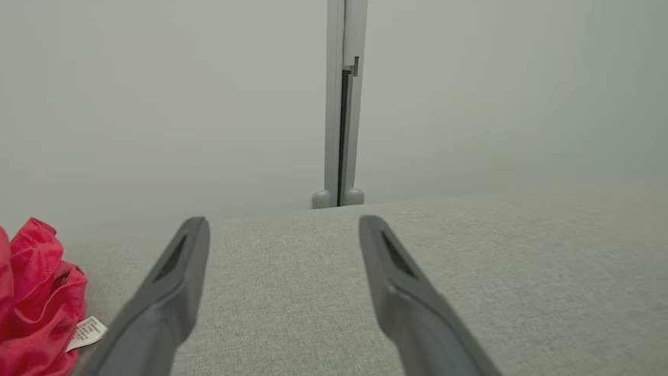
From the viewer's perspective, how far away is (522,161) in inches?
34.49

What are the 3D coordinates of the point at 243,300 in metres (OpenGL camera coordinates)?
(-0.070, -0.087, -0.284)

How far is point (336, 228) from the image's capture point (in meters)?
0.40

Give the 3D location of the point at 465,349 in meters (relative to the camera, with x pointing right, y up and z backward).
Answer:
(0.022, -0.028, -0.066)

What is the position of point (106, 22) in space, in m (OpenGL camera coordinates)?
(-0.352, 0.258, -0.555)

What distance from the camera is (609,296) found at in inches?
11.95

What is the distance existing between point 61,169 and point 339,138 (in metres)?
0.52

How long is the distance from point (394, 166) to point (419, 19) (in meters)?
0.28

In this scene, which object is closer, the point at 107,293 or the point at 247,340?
the point at 247,340

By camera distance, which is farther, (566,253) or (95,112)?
(95,112)

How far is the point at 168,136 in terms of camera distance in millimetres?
651

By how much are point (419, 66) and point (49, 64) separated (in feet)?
2.06

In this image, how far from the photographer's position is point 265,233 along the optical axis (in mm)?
394

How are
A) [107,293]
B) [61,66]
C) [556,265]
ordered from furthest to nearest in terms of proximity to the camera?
1. [61,66]
2. [556,265]
3. [107,293]

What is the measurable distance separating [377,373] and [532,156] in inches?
30.87

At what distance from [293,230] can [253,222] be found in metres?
0.06

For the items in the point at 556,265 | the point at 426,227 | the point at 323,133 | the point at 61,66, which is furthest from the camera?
the point at 323,133

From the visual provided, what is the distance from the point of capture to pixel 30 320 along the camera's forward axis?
0.692 ft

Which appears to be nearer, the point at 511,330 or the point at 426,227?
the point at 511,330

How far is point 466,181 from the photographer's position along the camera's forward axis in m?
0.86

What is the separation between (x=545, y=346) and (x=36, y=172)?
75.9 cm

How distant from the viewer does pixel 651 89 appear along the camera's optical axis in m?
0.88

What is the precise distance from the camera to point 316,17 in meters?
0.64
